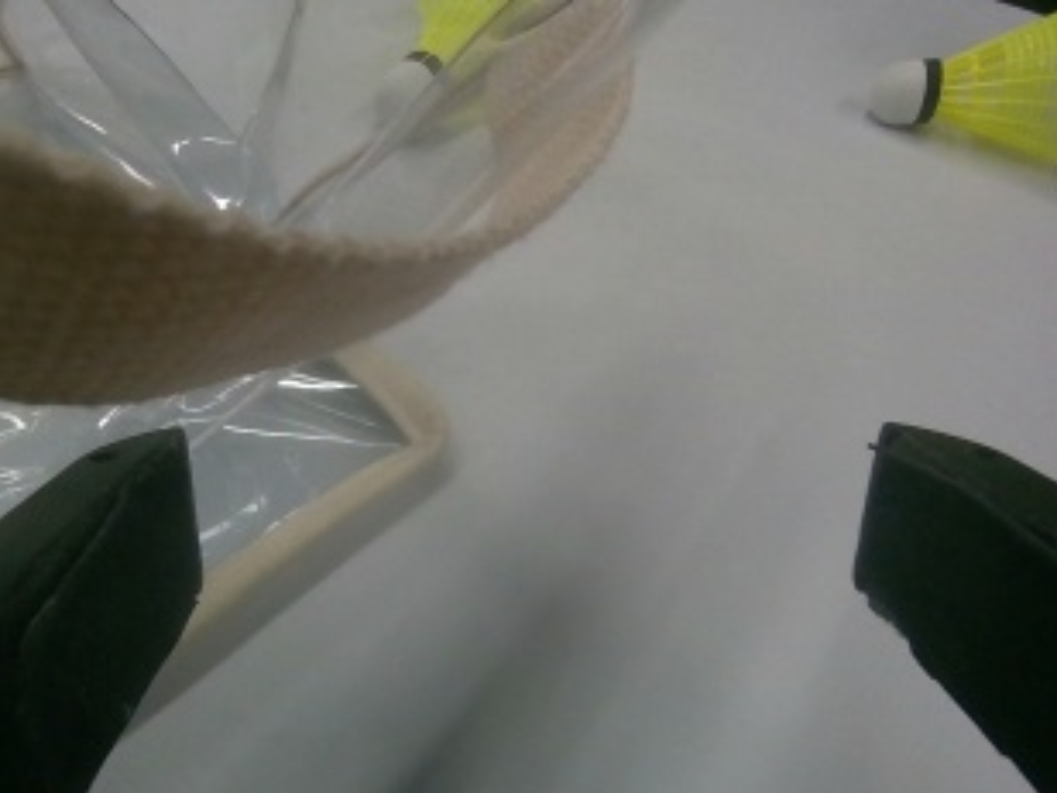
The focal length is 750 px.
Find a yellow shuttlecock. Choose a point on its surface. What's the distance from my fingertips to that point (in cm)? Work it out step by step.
Where the fingertips would meet: pixel (517, 461), depth: about 11.4 cm
Yellow shuttlecock: pixel (1027, 87), depth: about 30.3 cm
Ahead = object depth - fingertip depth = 30.3 - 11.4 = 18.9 cm
Right of the fingertips: about 22.6 cm
Down from the fingertips: about -14.1 cm
Total distance = sqrt(ahead^2 + right^2 + down^2) = sqrt(18.9^2 + 22.6^2 + (-14.1)^2) = 32.7 cm
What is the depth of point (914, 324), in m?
0.236
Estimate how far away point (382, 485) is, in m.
0.161
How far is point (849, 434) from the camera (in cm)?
20.1
